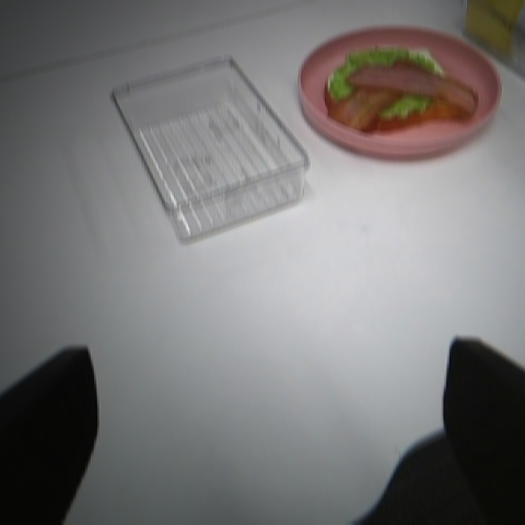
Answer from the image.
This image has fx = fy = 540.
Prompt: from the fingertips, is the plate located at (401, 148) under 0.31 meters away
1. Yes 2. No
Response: 2. No

